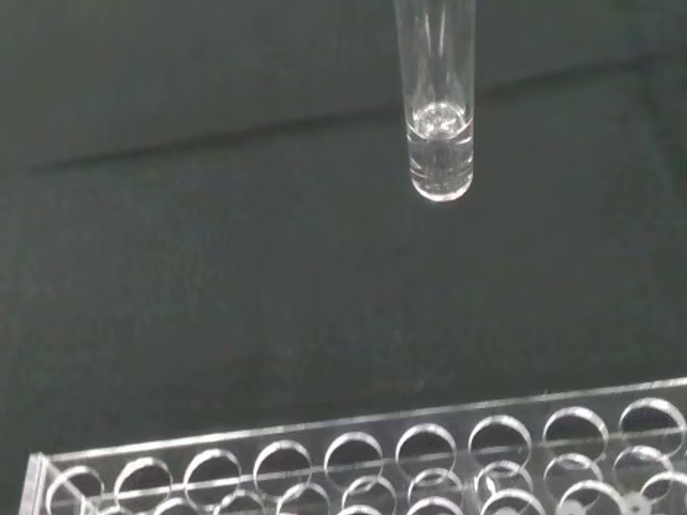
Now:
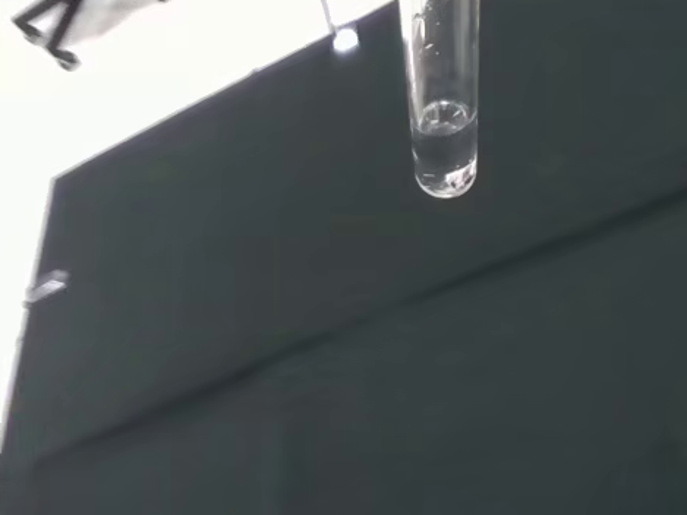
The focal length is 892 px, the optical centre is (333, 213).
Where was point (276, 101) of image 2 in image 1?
out of view
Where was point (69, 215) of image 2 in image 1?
out of view
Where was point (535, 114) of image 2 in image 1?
[245, 7]
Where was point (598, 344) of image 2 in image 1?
[224, 249]
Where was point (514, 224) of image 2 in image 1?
[186, 113]
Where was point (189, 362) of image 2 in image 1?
out of view
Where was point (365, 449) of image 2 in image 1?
out of view
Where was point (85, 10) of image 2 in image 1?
out of view
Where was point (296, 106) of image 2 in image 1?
out of view
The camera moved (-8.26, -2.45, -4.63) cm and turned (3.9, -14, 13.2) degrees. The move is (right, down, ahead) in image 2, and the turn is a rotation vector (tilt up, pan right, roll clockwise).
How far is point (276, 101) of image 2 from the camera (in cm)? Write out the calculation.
In image 1: out of view, so can't triangulate
Depth ≈ 82.4 cm
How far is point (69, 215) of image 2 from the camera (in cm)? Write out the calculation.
In image 1: out of view, so can't triangulate
Depth ≈ 89.1 cm
